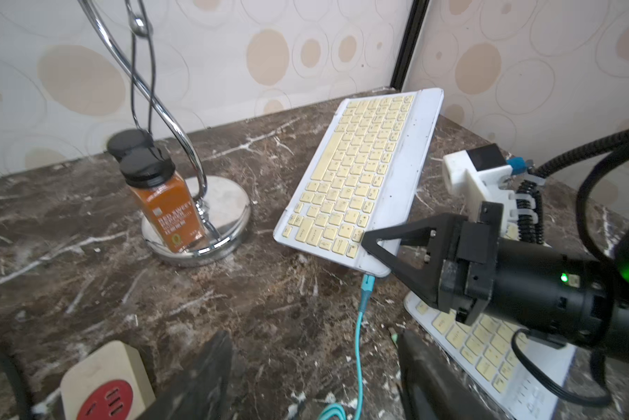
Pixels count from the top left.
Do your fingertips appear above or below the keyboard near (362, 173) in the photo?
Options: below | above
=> below
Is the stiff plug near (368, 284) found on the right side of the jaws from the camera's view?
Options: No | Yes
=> Yes
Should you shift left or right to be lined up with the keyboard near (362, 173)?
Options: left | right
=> right
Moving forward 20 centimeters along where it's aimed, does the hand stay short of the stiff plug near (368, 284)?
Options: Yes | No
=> No
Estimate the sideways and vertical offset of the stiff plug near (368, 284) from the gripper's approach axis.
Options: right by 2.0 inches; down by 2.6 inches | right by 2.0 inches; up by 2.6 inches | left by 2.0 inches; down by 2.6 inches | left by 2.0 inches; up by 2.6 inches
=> right by 2.0 inches; down by 2.6 inches
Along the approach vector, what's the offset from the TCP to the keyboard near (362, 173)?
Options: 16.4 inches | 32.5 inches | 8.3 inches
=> 8.3 inches
